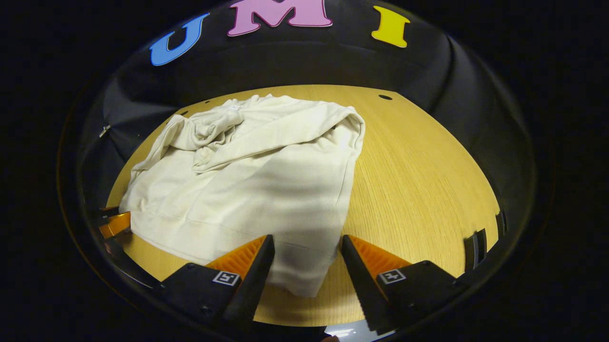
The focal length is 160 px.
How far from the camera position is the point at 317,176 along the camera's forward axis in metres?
0.19

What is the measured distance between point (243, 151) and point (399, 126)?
0.35 metres

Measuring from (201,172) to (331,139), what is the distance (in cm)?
22.1

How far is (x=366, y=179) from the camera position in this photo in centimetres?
19.7

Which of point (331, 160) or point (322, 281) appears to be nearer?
point (322, 281)

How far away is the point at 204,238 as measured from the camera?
0.13m

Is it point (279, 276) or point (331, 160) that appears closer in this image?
point (279, 276)

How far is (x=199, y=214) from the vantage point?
14.9 cm

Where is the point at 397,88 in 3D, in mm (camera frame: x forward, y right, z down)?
(526, 453, -479)

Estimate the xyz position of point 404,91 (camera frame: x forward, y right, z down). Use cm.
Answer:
(52.1, 49.3, -46.7)

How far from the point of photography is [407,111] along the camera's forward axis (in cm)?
37.8

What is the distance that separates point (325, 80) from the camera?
1.728ft

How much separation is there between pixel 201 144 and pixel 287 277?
26.5cm

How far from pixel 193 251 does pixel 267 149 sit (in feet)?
0.63

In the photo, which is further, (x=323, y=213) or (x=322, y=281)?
(x=323, y=213)

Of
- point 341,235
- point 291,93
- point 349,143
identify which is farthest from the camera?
point 291,93

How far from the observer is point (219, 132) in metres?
0.23

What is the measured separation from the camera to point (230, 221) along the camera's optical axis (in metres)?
0.15

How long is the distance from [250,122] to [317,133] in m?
0.16

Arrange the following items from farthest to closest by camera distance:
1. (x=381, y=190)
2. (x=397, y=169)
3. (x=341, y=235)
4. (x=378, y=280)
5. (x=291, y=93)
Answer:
(x=291, y=93) > (x=397, y=169) > (x=381, y=190) > (x=341, y=235) > (x=378, y=280)

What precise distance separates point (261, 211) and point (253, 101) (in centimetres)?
39.0

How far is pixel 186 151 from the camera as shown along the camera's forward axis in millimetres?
244

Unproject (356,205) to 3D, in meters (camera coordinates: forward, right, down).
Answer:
(0.170, 0.061, 0.042)
